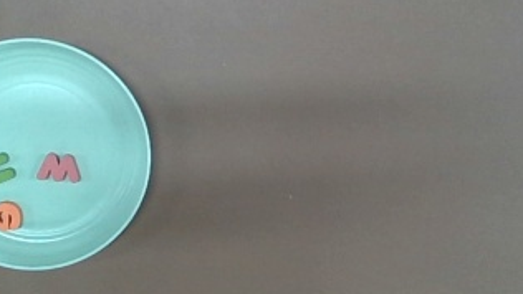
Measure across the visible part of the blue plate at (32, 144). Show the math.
True size: about 19.6 cm
Edge pixels: (30, 38), (30, 268)
Size in the image = 268 - 38 = 230 px
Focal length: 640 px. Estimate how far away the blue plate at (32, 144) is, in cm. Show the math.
Distance from the camera = focal length * true size / size in the image = 640 * 19.6 / 230 = 54.5 cm
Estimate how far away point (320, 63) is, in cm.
55.8
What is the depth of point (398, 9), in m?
0.555
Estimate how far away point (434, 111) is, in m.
0.567
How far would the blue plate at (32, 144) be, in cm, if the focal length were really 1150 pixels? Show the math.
Distance from the camera = focal length * true size / size in the image = 1150 * 19.6 / 230 = 98.0 cm
